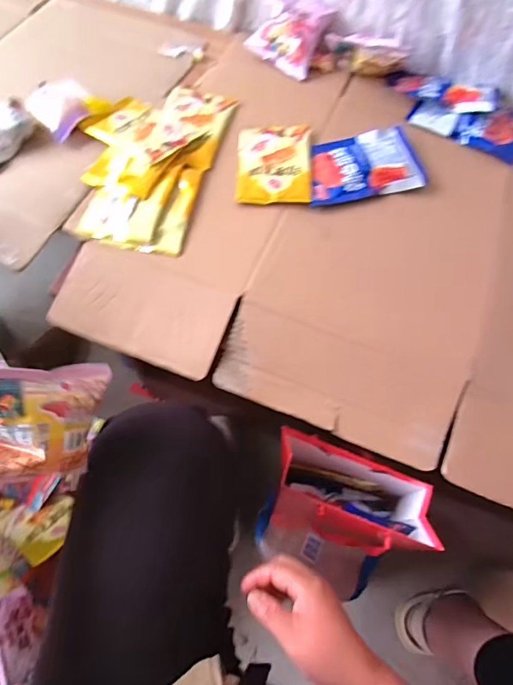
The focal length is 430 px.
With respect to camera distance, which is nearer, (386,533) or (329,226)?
(386,533)

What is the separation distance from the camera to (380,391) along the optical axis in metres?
0.518

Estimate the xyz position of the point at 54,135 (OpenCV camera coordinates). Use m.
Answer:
(-0.293, -0.299, 0.627)

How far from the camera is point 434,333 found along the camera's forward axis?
0.526 meters

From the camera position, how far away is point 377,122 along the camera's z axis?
0.658 meters

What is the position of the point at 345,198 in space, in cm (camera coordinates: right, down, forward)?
(12.4, -20.0, 59.9)

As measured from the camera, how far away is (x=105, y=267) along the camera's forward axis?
1.830ft

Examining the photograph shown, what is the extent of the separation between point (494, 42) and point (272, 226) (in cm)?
45.8

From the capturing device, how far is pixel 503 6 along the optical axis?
0.616 m

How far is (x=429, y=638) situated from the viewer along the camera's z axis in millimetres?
721

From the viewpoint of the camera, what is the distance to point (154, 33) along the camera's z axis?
2.479ft

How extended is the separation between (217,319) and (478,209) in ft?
1.273

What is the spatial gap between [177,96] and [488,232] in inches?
19.77

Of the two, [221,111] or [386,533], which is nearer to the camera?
[386,533]

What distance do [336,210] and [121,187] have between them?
0.974 ft

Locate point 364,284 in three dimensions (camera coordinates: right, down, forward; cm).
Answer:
(14.1, -7.6, 56.3)

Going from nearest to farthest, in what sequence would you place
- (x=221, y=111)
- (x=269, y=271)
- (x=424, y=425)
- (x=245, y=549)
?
(x=424, y=425) < (x=269, y=271) < (x=221, y=111) < (x=245, y=549)

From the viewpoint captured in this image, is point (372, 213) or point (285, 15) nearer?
point (372, 213)

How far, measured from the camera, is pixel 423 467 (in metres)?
0.480

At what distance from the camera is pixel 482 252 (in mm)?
557

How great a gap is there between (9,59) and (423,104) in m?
0.676

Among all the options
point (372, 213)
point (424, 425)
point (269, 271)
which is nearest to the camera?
point (424, 425)

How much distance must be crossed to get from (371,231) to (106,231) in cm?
35.5
